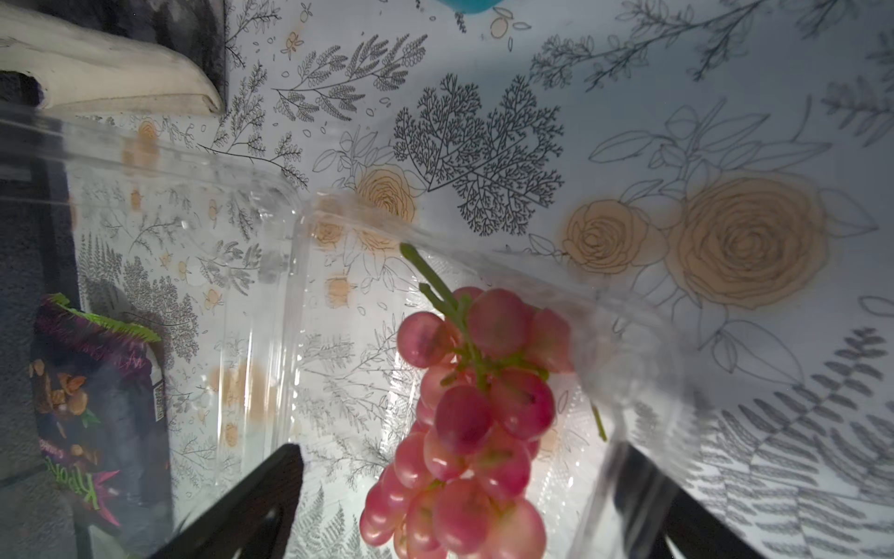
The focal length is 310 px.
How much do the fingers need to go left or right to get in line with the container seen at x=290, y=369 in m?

left by 0.110

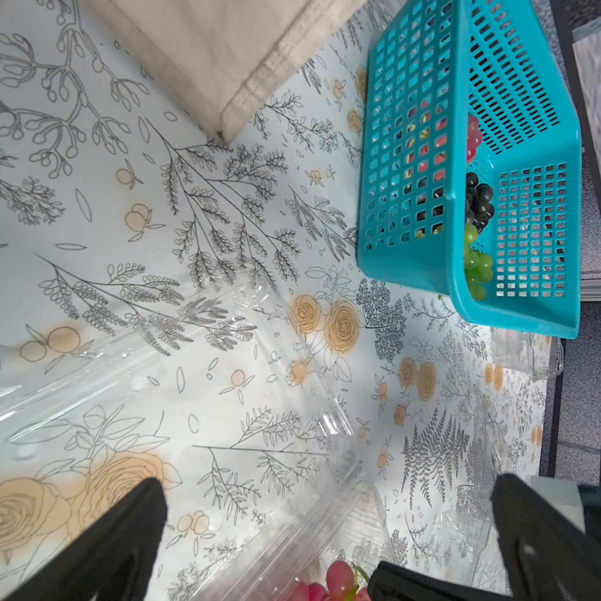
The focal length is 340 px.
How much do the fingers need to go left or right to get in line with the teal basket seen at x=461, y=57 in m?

right by 0.084

